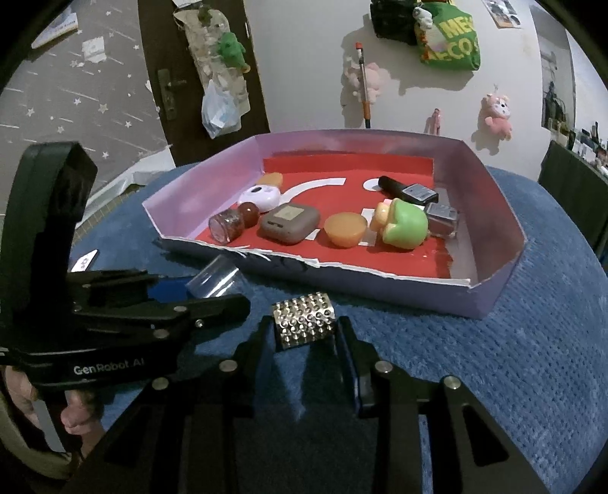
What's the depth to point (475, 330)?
Approximately 11.9 cm.
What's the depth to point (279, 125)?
Approximately 135.7 cm.
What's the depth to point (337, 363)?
Approximately 12.6 cm.
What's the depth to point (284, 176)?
Approximately 33.6 cm.
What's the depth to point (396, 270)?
Approximately 16.8 cm.
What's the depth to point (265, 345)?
Approximately 9.4 cm.
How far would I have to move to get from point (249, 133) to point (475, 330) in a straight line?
Approximately 144.8 cm.
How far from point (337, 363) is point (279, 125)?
Approximately 158.9 cm.
